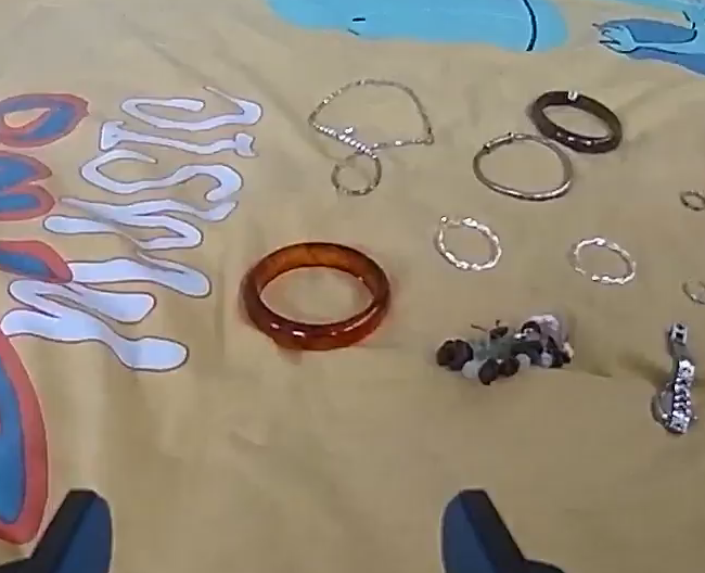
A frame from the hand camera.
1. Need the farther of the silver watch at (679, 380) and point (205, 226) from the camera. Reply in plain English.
Seen from the camera, of the silver watch at (679, 380) and point (205, 226) the further one is point (205, 226).
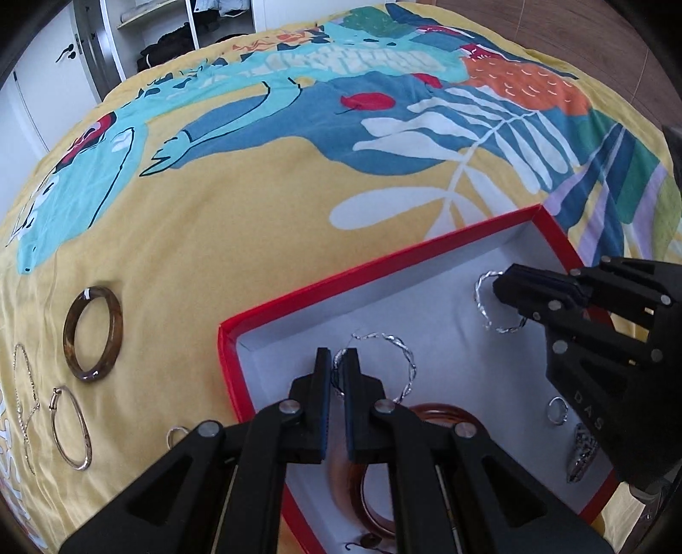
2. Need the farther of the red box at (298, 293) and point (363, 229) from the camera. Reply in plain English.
Seen from the camera, of the red box at (298, 293) and point (363, 229) the further one is point (363, 229).
